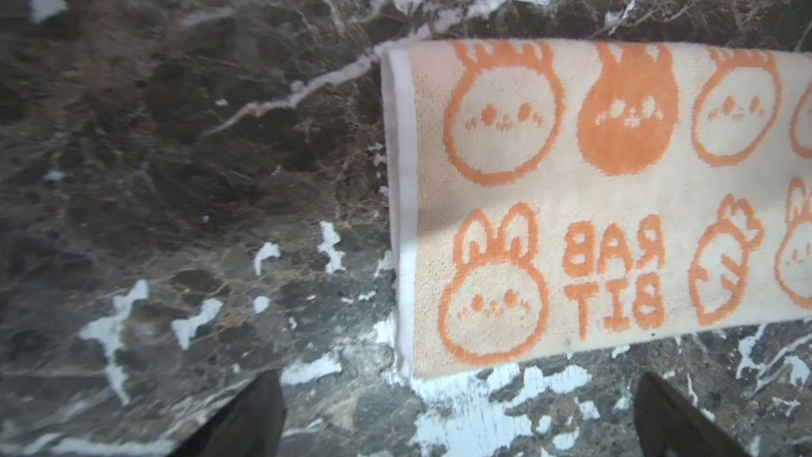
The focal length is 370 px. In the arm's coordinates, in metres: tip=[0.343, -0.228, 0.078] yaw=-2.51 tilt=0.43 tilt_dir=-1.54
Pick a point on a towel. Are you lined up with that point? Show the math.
Towel: at (626, 190)
Going straight down, the gripper lands at: (417, 302)
Offset right in the image: about 0.097 m
Offset up in the image: about 0.039 m
Image right, in the arm's axes = (cos(yaw), sin(yaw)) = (cos(-2.51), sin(-2.51)) = (-0.807, -0.590)
Image up, in the arm's axes = (-sin(yaw), cos(yaw)) = (0.590, -0.807)
Move = offset right * image right + offset up * image up = 0.097 * (-0.807, -0.590) + 0.039 * (0.590, -0.807) = (-0.055, -0.089) m
New position = tip + move = (0.343, -0.228) + (-0.055, -0.089) = (0.288, -0.317) m
Distance to move = sqrt((-0.055)^2 + (-0.089)^2) = 0.105 m
Lined up (within 0.02 m)? 0.105 >= 0.02, so no
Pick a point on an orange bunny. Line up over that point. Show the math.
Orange bunny: at (803, 254)
Going straight down, the gripper lands at: (417, 302)
Offset right in the image: about 0.211 m
Offset up in the image: about 0.003 m
Image right, in the arm's axes = (cos(yaw), sin(yaw)) = (cos(-2.51), sin(-2.51)) = (-0.807, -0.590)
Image up, in the arm's axes = (-sin(yaw), cos(yaw)) = (0.590, -0.807)
Move = offset right * image right + offset up * image up = 0.211 * (-0.807, -0.590) + 0.003 * (0.590, -0.807) = (-0.169, -0.127) m
New position = tip + move = (0.343, -0.228) + (-0.169, -0.127) = (0.174, -0.355) m
Distance to move = sqrt((-0.169)^2 + (-0.127)^2) = 0.211 m
Lined up to begin with (within 0.02 m)? 0.211 >= 0.02, so no
